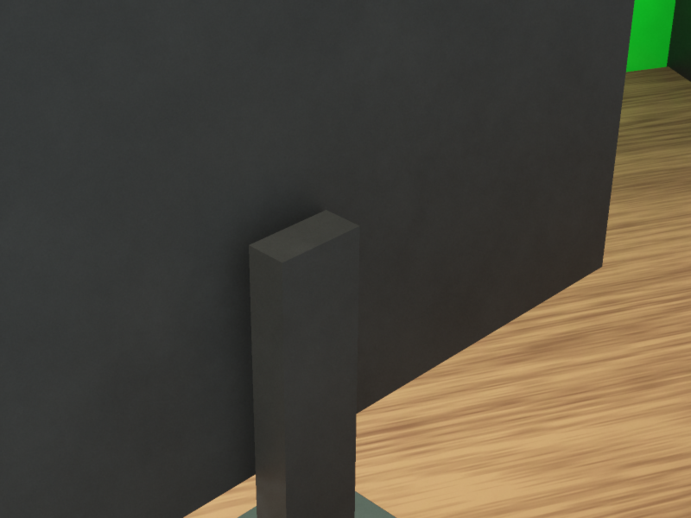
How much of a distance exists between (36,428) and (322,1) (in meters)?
0.246

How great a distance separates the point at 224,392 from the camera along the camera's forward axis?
0.712 meters

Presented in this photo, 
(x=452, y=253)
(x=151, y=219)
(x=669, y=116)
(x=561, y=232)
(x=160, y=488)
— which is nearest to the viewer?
(x=151, y=219)

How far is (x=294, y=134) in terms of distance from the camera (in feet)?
2.227

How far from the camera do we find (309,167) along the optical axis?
69.6 centimetres

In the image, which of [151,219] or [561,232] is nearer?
[151,219]

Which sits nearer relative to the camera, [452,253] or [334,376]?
[334,376]

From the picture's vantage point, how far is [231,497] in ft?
3.084

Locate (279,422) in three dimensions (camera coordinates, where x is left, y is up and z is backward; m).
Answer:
(0.035, -0.088, -0.719)

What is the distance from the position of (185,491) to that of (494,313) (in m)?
0.260

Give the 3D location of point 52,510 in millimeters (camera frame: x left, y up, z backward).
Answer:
(142, -122, -652)

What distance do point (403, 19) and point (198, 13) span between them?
14.3 centimetres

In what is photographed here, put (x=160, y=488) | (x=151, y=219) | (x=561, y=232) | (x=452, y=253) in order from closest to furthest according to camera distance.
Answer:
(x=151, y=219) → (x=160, y=488) → (x=452, y=253) → (x=561, y=232)

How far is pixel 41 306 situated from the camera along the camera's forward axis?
59.9 cm

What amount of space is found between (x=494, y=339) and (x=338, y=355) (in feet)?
1.345

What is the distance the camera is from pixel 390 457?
3.218 ft

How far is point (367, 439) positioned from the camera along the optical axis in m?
0.999

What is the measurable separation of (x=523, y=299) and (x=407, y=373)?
11.5 centimetres

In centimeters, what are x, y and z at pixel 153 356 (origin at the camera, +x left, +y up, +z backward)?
(9.5, -4.8, -66.3)

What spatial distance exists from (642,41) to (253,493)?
90.7cm

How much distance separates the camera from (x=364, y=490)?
0.948 m

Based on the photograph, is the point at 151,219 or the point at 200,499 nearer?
the point at 151,219

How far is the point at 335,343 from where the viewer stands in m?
0.722
